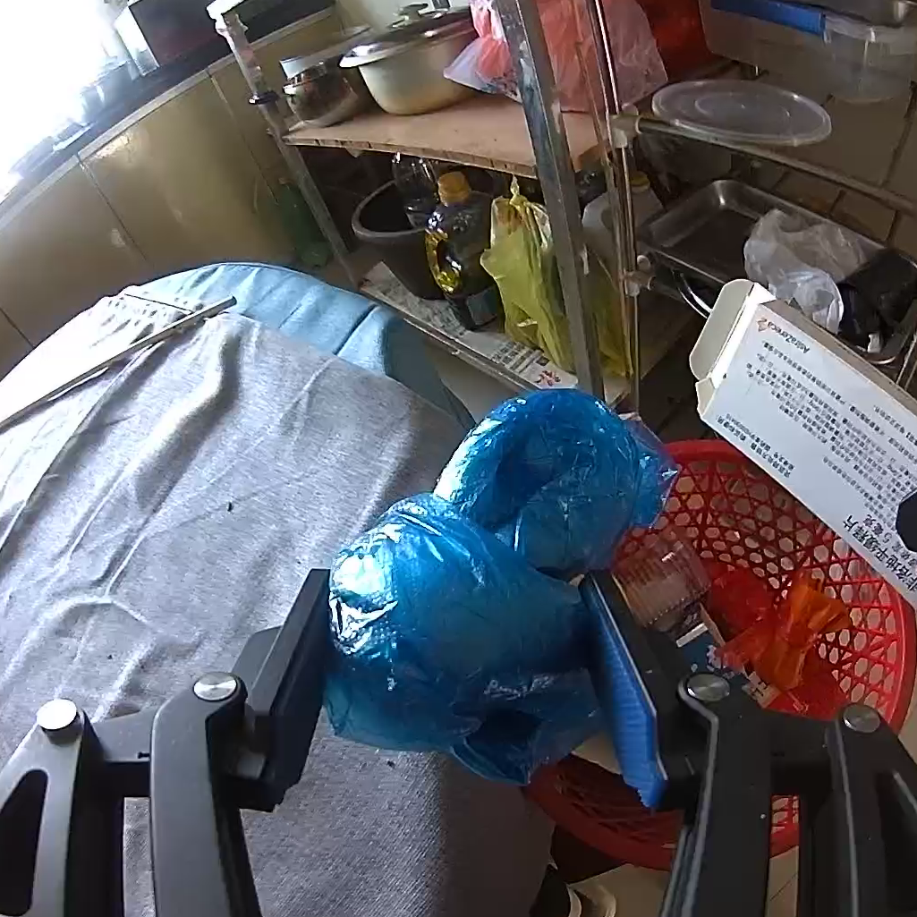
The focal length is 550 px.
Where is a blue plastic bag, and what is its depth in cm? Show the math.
Location: (556, 476)
Edges: (484, 420), (630, 527)
Span in the image = √((630 − 484)² + (527 − 420)²) = 181 px
Actual span ≈ 4.6 cm
Distance from the camera = focal length × actual span / span in the image = 550 × 4.6 / 181 = 14.0 cm
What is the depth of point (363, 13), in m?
1.18
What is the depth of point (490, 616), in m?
0.10
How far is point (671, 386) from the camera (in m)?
0.88
